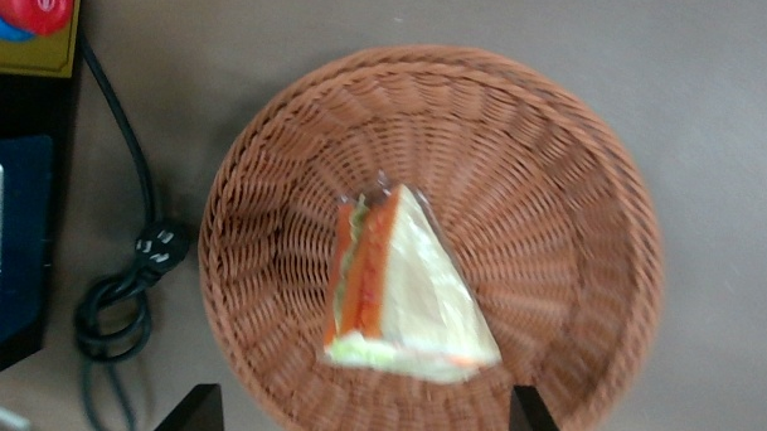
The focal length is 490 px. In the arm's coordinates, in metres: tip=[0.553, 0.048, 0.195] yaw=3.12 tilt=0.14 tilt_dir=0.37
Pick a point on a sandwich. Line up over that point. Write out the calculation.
Sandwich: at (403, 293)
Spot straight below the gripper: (407, 294)
Error right in the picture ≈ -0.002 m
Error up in the picture ≈ 0.000 m
Picture right, in the arm's axes = (cos(yaw), sin(yaw)) = (cos(3.12), sin(3.12)) = (-1.000, 0.022)
Picture up, in the arm's axes = (-sin(yaw), cos(yaw)) = (-0.022, -1.000)
Move = error right · picture right + error up · picture up = -0.002 · (-1.000, 0.022) + 0.000 · (-0.022, -1.000) = (0.002, 0.000) m
Target = tip + move = (0.553, 0.048) + (0.002, 0.000) = (0.555, 0.048) m
Distance to move = √(0.002² + 0.000²) = 0.002 m
Already lined up (within 0.02 m)? 0.002 < 0.02, so yes
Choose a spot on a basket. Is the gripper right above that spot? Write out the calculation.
Basket: at (542, 179)
Spot straight below the gripper: (407, 294)
Error right in the picture ≈ 0.081 m
Error up in the picture ≈ 0.051 m
Picture right, in the arm's axes = (cos(yaw), sin(yaw)) = (cos(3.12), sin(3.12)) = (-1.000, 0.022)
Picture up, in the arm's axes = (-sin(yaw), cos(yaw)) = (-0.022, -1.000)
Move = error right · picture right + error up · picture up = 0.081 · (-1.000, 0.022) + 0.051 · (-0.022, -1.000) = (-0.082, -0.049) m
Target = tip + move = (0.553, 0.048) + (-0.082, -0.049) = (0.471, -0.001) m
Distance to move = √((-0.082)² + (-0.049)²) = 0.096 m
Lined up (within 0.02 m)? 0.096 ≥ 0.02, so no
